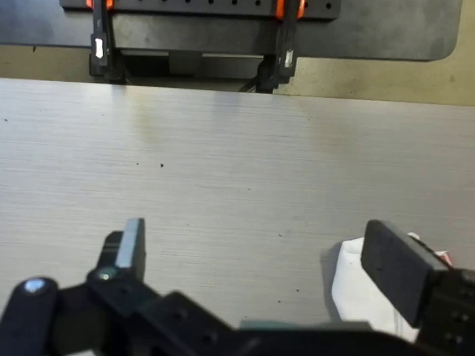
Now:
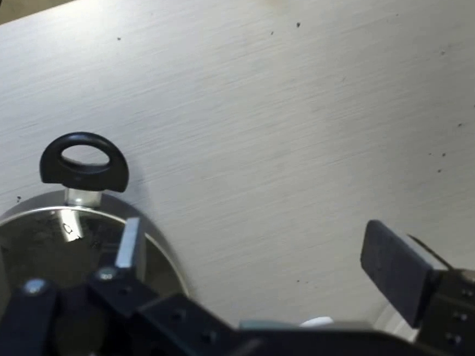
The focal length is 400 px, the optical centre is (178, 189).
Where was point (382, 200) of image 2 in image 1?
hidden
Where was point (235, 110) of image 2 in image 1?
[86, 214]
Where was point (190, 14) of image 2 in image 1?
[73, 123]
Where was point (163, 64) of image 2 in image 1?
[38, 154]
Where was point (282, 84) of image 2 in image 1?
[134, 208]
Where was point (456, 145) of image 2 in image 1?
[271, 316]
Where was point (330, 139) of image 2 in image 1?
[161, 269]
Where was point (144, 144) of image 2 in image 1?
out of view
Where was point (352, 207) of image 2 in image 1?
hidden
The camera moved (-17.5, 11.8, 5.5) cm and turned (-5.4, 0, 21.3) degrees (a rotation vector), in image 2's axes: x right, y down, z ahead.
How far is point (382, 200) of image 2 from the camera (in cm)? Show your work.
Same point in image 1: hidden, so can't triangulate
Depth by eye: about 50.6 cm
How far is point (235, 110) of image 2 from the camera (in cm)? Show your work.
Same point in image 1: (86, 214)
Lens distortion: small
Corrected for the turn = (86, 214) rotated by (5.4, 0, -21.3) degrees = (95, 209)
Parallax in x = 95 - 235 = -140 px
Pixels from centre = 95 - 178 = -83 px
Depth = (focal length * move right - pixels from centre * move ahead) / parallax = (400 * (-17.5) - (-83) * 5.5) / (-140) = (-7000 - (-456.5)) / (-140) = -6543.5 / (-140) = 46.7 cm
